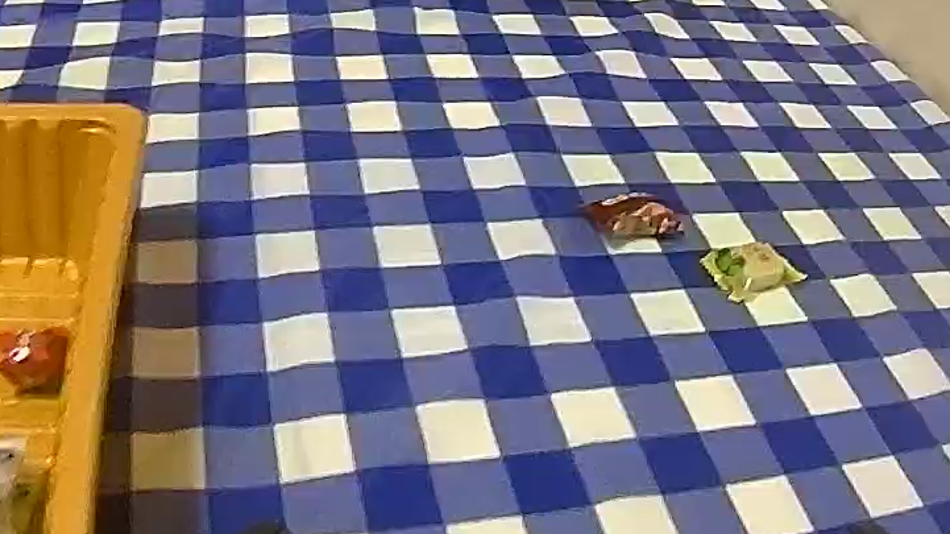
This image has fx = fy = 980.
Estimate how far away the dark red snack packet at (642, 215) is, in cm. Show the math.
Physical size ≈ 4.7 cm
Edges: (587, 217), (680, 214)
Apparent size = √((680 - 587)² + (217 - 214)²) = 93 px
Depth = focal length · physical size / apparent size = 980 · 4.7 / 93 = 49.5 cm
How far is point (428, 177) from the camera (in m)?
0.49
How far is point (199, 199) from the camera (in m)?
0.45
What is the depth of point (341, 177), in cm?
48.1
